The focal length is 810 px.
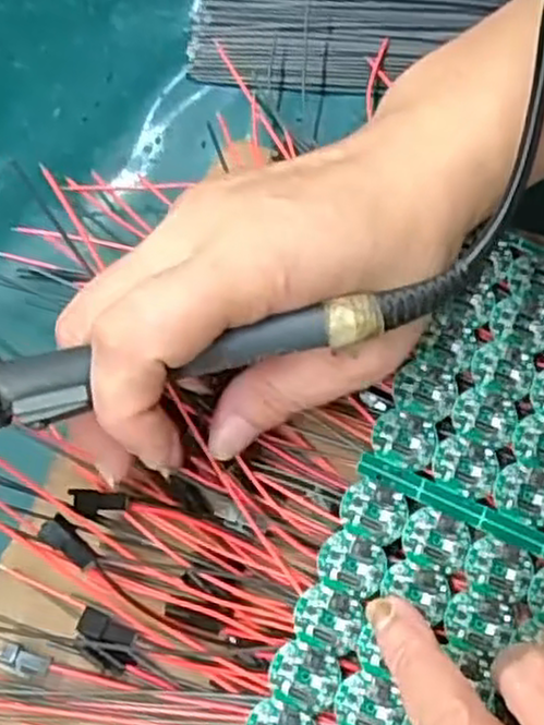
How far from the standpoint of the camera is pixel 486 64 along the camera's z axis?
10.13 inches

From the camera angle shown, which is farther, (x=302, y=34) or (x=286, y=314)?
(x=302, y=34)

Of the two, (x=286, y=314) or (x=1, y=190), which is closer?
(x=286, y=314)

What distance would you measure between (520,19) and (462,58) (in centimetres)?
2.2

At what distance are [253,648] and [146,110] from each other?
228mm

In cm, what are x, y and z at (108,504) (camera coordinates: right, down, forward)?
(-5.2, 4.5, 25.9)

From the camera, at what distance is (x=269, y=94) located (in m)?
0.355

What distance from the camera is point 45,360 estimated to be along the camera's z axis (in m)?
0.219

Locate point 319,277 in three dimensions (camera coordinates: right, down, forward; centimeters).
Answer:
(1.3, -2.2, 21.7)

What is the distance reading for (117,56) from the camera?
36.7cm

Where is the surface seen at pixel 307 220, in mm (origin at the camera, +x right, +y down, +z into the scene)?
(9, -37, 215)

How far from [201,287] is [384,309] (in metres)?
0.051

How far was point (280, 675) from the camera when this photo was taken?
247 millimetres

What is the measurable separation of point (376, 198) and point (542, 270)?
92mm

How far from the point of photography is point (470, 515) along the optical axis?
26.5 cm

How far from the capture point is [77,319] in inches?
8.93

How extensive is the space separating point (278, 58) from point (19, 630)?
0.253m

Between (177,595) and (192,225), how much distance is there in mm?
115

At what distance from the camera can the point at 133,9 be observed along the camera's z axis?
37.7 cm

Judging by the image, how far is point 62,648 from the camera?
0.877 ft
